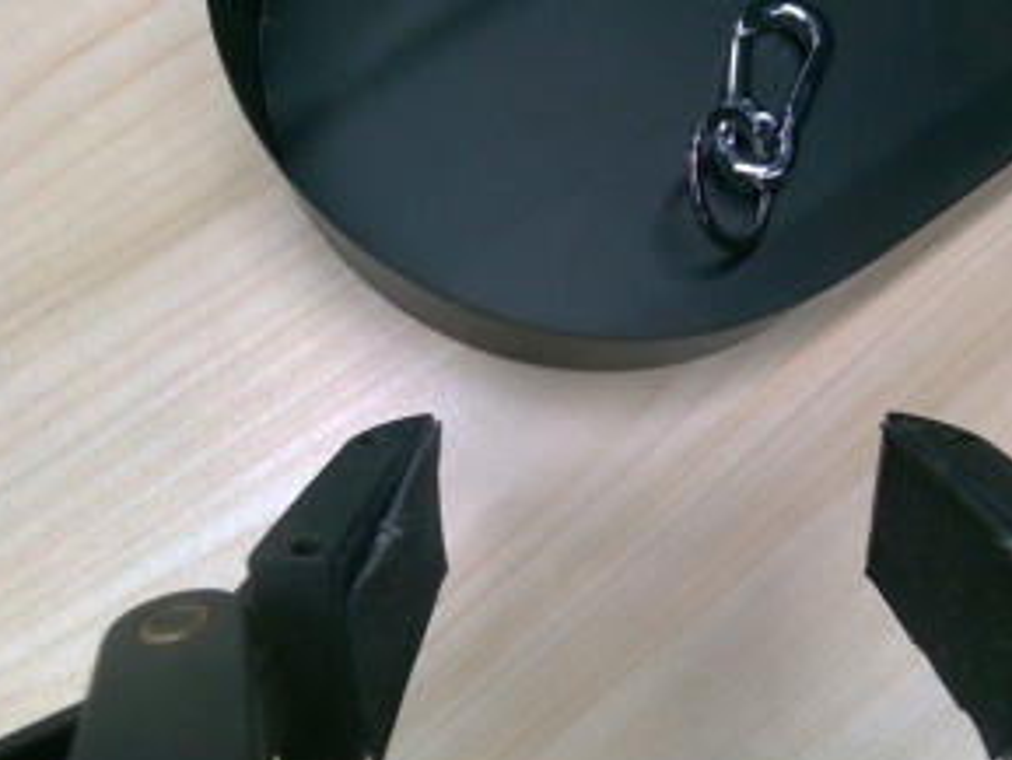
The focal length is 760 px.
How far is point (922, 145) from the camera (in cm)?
18.2
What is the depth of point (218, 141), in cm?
16.3
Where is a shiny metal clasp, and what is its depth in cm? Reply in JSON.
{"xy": [747, 134], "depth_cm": 17.0}
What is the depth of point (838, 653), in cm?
16.4
